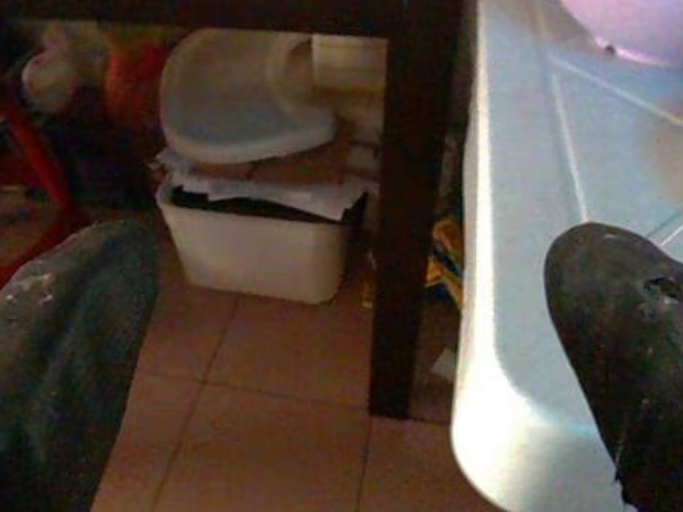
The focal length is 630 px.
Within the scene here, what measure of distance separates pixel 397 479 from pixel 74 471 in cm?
85.4

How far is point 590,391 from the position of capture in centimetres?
9.0

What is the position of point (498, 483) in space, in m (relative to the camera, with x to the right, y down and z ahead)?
(0.042, 0.060, 0.170)

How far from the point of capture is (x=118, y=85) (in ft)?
3.503

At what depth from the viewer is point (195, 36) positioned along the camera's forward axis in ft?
3.662

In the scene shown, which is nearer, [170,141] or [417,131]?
[417,131]

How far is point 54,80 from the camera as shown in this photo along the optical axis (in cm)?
108.4

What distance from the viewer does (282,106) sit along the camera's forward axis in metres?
0.960

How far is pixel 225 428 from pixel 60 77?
2.250ft

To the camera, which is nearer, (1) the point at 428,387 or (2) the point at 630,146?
(2) the point at 630,146

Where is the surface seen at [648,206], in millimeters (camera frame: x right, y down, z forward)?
(102, -17, 209)

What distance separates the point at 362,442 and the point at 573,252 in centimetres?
85.0

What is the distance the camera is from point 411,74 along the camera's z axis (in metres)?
0.523

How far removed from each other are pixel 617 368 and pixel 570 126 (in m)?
0.186

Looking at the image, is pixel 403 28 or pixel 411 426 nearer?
pixel 403 28

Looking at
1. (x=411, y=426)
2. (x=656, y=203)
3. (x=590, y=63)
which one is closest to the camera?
(x=656, y=203)

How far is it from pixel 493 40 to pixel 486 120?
7.8 cm

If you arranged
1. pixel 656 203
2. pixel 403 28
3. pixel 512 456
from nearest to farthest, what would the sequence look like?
pixel 512 456
pixel 656 203
pixel 403 28

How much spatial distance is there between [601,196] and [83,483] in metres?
0.189

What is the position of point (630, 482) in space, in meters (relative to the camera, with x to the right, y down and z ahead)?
(0.035, 0.028, 0.079)

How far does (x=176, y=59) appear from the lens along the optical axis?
3.553 feet

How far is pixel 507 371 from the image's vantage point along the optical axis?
0.533 feet

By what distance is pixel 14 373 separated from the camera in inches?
2.40
